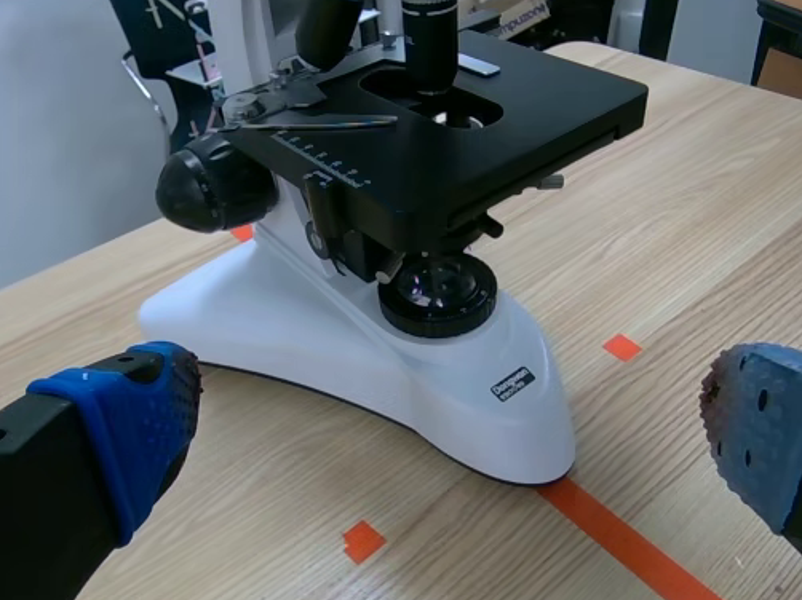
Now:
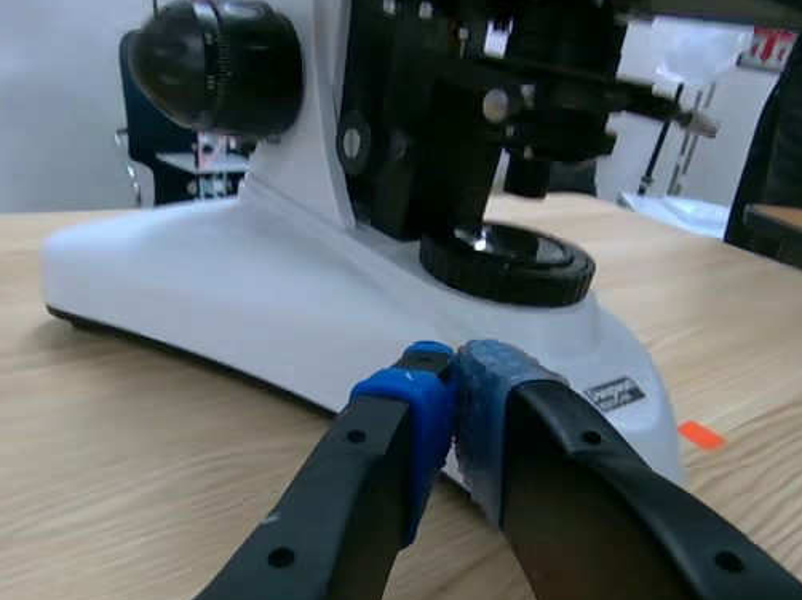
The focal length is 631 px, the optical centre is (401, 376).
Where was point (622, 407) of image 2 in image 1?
[517, 393]
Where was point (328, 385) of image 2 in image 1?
[343, 389]
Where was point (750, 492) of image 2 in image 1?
[646, 395]
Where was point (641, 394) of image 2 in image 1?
[532, 378]
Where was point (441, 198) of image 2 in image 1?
[389, 249]
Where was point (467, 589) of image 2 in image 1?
[442, 508]
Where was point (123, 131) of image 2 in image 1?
[129, 54]
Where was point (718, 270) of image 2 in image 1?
[700, 120]
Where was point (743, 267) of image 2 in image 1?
[728, 107]
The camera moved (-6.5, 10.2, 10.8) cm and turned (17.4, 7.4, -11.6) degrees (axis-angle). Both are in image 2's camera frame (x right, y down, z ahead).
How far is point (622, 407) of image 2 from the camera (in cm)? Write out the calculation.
In image 1: (517, 393)
Lens distortion: small
Corrected for the turn = (517, 393) rotated by (-17.4, -7.4, 11.6) degrees = (413, 606)
Parallax in x = 413 − 622 = -209 px
Pixels from centre = 413 − 401 = 12 px
Depth = (focal length × move right − pixels from centre × move ahead) / parallax = (631 × (-6.5) − 12 × 10.8) / (-209) = (-4101.5 − 129.6) / (-209) = -4231.1 / (-209) = 20.2 cm
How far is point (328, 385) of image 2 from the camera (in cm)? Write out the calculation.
In image 1: (343, 389)
Lens distortion: small
Corrected for the turn = (343, 389) rotated by (-17.4, -7.4, 11.6) degrees = (232, 567)
Parallax in y = 567 − 385 = 182 px
Pixels from centre = 567 − 376 = 191 px
Depth = (focal length × move down − pixels from centre × move ahead) / parallax = (631 × 10.2 − 191 × 10.8) / 182 = (6436.2 − 2062.8) / 182 = 4373.4 / 182 = 24.0 cm
